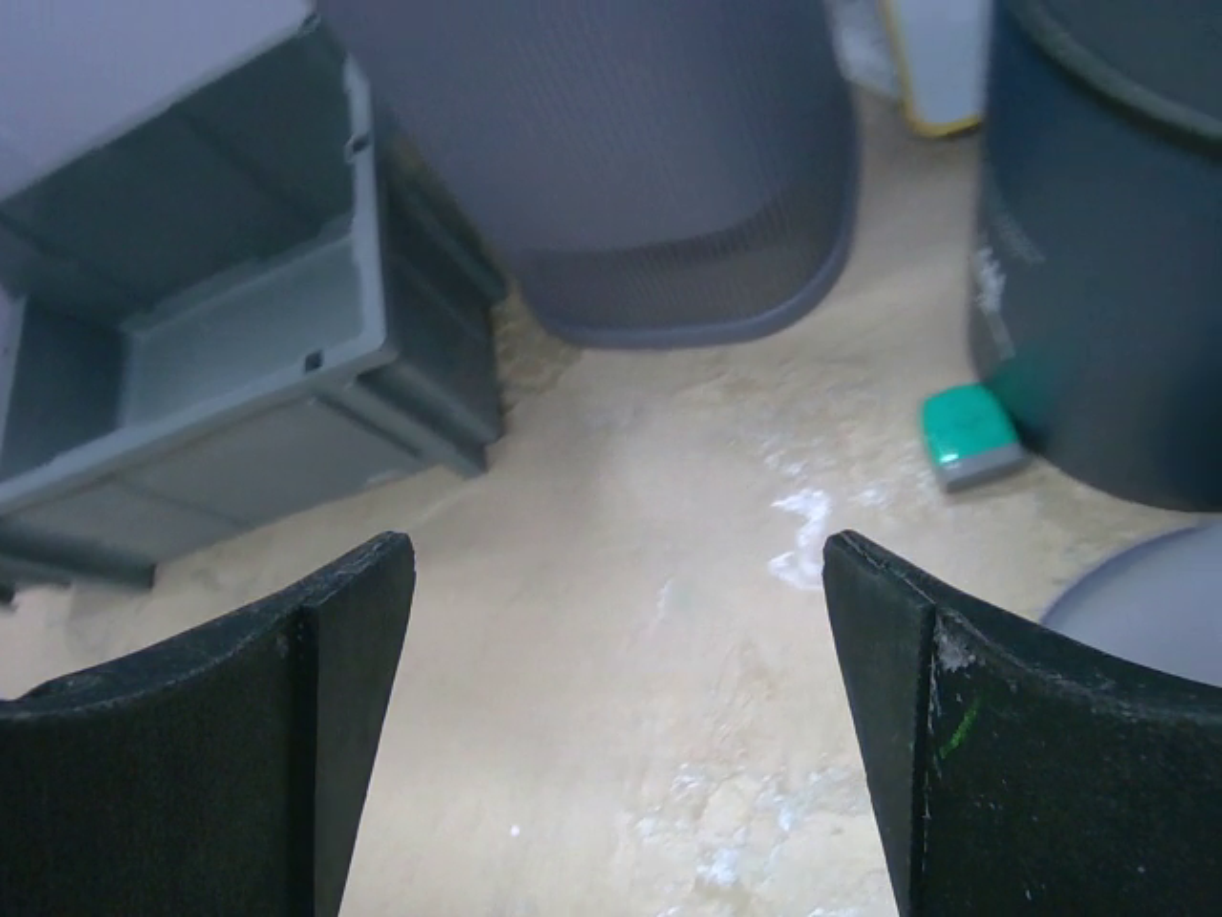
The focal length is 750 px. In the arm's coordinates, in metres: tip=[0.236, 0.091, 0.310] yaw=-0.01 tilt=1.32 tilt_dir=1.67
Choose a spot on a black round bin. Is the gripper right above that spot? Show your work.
Black round bin: pixel (1096, 258)
Where the gripper would land: (827, 700)
Error right in the picture ~ 0.122 m
Error up in the picture ~ 0.107 m
Picture right, in the arm's axes = (cos(yaw), sin(yaw)) = (cos(-0.01), sin(-0.01)) = (1.000, -0.010)
Picture up, in the arm's axes = (-sin(yaw), cos(yaw)) = (0.010, 1.000)
Move = error right * picture right + error up * picture up = 0.122 * (1.000, -0.010) + 0.107 * (0.010, 1.000) = (0.123, 0.106) m
Target = tip + move = (0.236, 0.091) + (0.123, 0.106) = (0.359, 0.197) m
Distance to move = sqrt(0.123**2 + 0.106**2) = 0.162 m
Lined up (within 0.02 m)? 0.162 >= 0.02, so no
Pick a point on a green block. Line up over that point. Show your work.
Green block: pixel (974, 447)
Where the gripper would land: (827, 700)
Error right in the picture ~ 0.094 m
Error up in the picture ~ 0.123 m
Picture right, in the arm's axes = (cos(yaw), sin(yaw)) = (cos(-0.01), sin(-0.01)) = (1.000, -0.010)
Picture up, in the arm's axes = (-sin(yaw), cos(yaw)) = (0.010, 1.000)
Move = error right * picture right + error up * picture up = 0.094 * (1.000, -0.010) + 0.123 * (0.010, 1.000) = (0.095, 0.122) m
Target = tip + move = (0.236, 0.091) + (0.095, 0.122) = (0.331, 0.213) m
Distance to move = sqrt(0.095**2 + 0.122**2) = 0.155 m
Lined up to begin with (within 0.02 m)? 0.155 >= 0.02, so no
